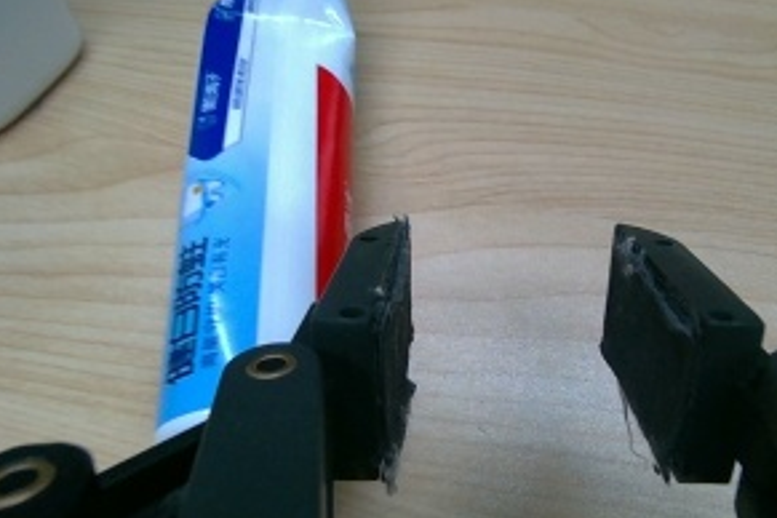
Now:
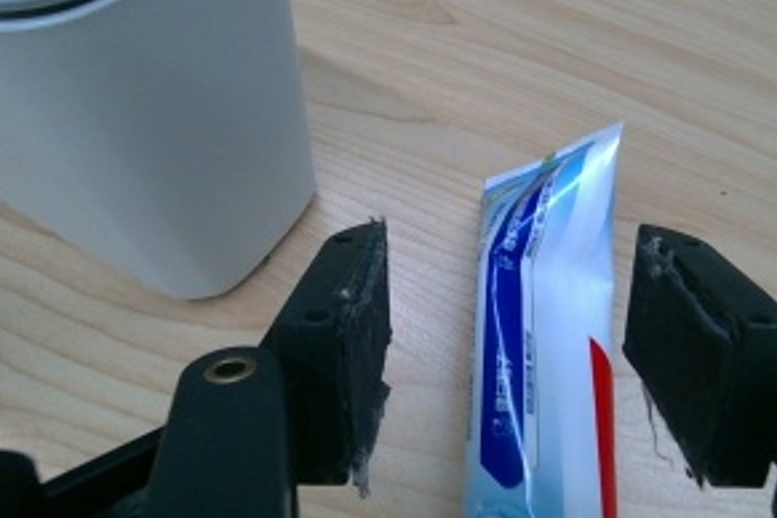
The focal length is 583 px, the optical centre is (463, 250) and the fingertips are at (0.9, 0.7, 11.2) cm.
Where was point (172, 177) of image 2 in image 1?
out of view
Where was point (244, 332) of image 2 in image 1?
[16, 167]
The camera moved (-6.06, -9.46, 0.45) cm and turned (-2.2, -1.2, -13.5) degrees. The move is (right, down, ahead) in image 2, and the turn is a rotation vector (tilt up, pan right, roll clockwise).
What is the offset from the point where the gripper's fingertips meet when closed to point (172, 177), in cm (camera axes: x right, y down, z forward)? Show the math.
In image 1: out of view, so can't triangulate
Depth by eye ≈ 13.8 cm
Right of the camera = (x - centre x) × depth / focal length = (172 - 463) × 13.8 / 583 = -6.9 cm
Down from the camera = (y - centre y) × depth / focal length = (177 - 250) × 13.8 / 583 = -1.7 cm
From the fingertips = (right, down, depth) - fingertips = (-6.9, -1.7, 13.8) - (0.9, 0.7, 11.2) = (-7.8, -2.4, 2.6) cm
Between the fingers? no
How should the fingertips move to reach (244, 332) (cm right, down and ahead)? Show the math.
In image 1: (16, 167)
Lens distortion: small
With the camera's turn undone = (16, 167) rotated by (2.2, 1.2, 13.5) degrees = (65, 45)
Parallax in y = 45 - 332 = -287 px
Pixels from centre = 45 - 250 = -205 px
Depth = (focal length × move down - pixels from centre × move ahead) / parallax = (583 × (-9.46) - (-205) × 0.45) / (-287) = (-5515.18 - (-92.25)) / (-287) = -5422.93 / (-287) = 18.9 cm
Right of the camera = (x - centre x) × depth / focal length = (244 - 463) × 18.9 / 583 = -7.1 cm
Down from the camera = (y - centre y) × depth / focal length = (332 - 250) × 18.9 / 583 = 2.7 cm
From the fingertips = (right, down, depth) - fingertips = (-7.1, 2.7, 18.9) - (0.9, 0.7, 11.2) = (-8.0, 2.0, 7.7) cm
Between the fingers? no
